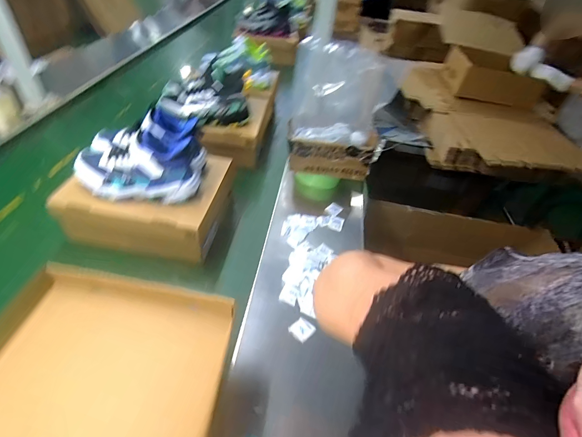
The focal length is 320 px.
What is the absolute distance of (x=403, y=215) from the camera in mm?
1144

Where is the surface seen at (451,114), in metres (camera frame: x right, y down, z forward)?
(0.587, -0.381, 1.170)

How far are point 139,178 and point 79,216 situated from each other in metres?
0.146

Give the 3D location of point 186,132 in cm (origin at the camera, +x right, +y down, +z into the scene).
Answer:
(-22.1, -18.2, 67.3)

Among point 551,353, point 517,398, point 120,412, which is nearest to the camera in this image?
point 517,398

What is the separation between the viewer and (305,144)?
0.830m

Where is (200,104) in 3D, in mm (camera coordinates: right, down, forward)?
(-252, -316, 885)

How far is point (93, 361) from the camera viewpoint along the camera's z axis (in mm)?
444

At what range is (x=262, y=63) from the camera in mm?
1119

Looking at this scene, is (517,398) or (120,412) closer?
(517,398)

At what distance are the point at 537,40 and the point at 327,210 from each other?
4.632ft

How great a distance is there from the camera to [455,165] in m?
1.061

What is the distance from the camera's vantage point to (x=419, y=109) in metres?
1.301

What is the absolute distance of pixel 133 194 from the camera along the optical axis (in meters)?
0.651

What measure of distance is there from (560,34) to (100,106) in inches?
72.35

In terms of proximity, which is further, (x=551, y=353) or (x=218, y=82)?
(x=218, y=82)

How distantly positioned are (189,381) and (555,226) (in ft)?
6.511

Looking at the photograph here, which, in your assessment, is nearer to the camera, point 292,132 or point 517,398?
point 517,398

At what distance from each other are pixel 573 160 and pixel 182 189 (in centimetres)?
155.1

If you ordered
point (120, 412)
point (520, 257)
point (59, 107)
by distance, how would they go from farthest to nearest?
1. point (59, 107)
2. point (120, 412)
3. point (520, 257)

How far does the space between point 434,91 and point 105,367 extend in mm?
1389

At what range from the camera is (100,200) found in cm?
64.5

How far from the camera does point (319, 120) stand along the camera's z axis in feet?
3.390
